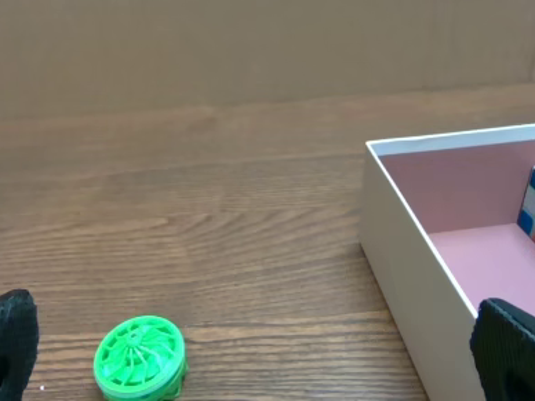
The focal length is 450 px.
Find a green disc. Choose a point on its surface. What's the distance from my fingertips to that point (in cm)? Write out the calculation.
Where the fingertips would meet: at (253, 313), depth ~ 9.5 cm
Green disc: at (142, 360), depth ~ 24.6 cm
Ahead = object depth - fingertip depth = 24.6 - 9.5 = 15.1 cm
Right of the fingertips ~ -6.3 cm
Down from the fingertips ~ 8.0 cm
Straight-line distance = sqrt(ahead**2 + right**2 + down**2) = sqrt(15.1**2 + (-6.3)**2 + 8.0**2) = 18.2 cm
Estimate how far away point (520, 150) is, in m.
0.319
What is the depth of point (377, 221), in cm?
30.2
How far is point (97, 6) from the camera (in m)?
0.534
